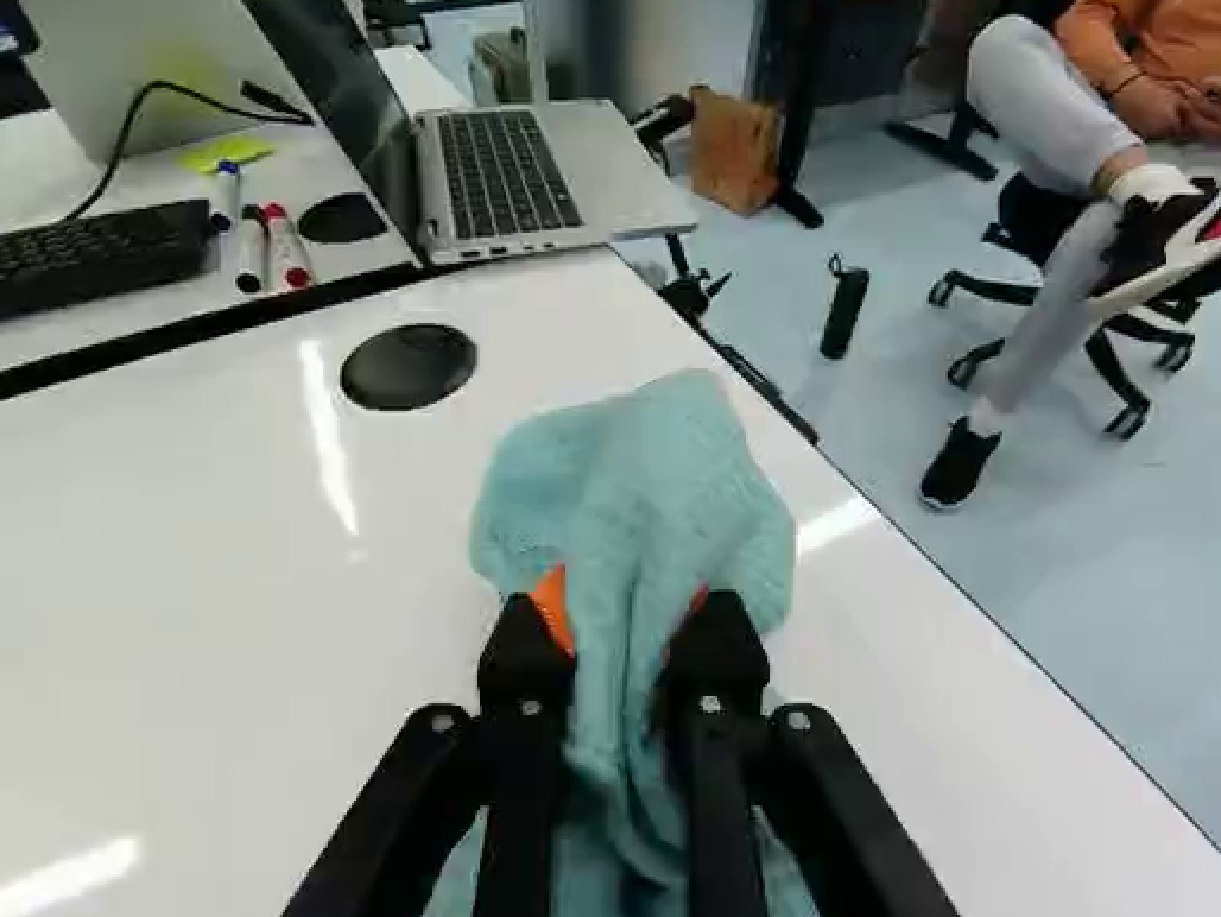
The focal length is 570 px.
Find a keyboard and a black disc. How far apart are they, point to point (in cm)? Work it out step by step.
Keyboard: pixel (13, 272), depth ≈ 40.0 cm
Black disc: pixel (409, 369), depth ≈ 37.7 cm
Offset across the image ≈ 31.0 cm
Depth offset = 40.0 − 37.7 = 2.3 cm
Straight-line distance = √(offset across the image² + depth offset²) = √(31.0² + 2.3²) = 31.1 cm
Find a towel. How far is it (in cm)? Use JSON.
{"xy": [663, 481], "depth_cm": 13.6}
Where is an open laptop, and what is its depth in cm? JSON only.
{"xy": [511, 176], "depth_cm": 52.4}
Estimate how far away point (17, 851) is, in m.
0.203
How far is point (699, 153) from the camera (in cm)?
214.3
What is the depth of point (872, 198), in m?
2.228
